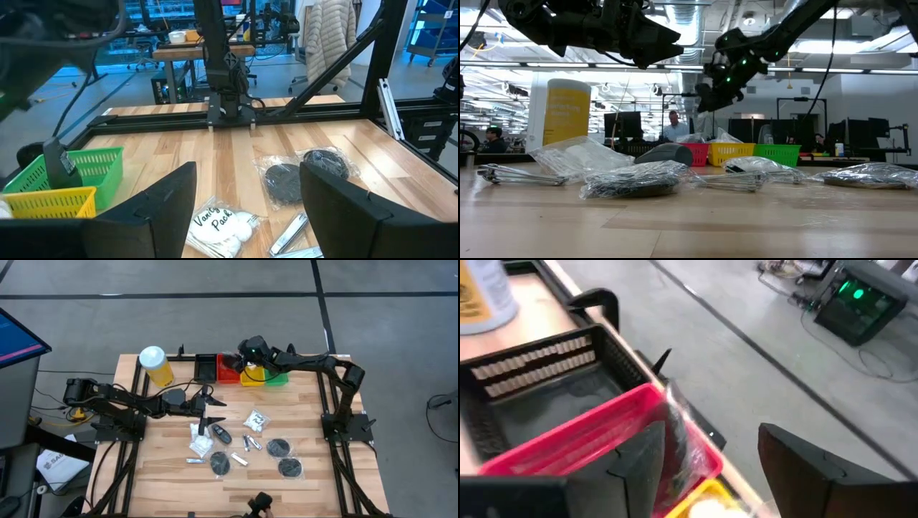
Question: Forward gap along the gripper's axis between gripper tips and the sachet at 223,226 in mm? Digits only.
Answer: 147

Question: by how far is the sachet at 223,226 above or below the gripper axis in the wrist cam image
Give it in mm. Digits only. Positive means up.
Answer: -166

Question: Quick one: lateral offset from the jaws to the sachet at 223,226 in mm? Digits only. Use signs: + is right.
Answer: -21

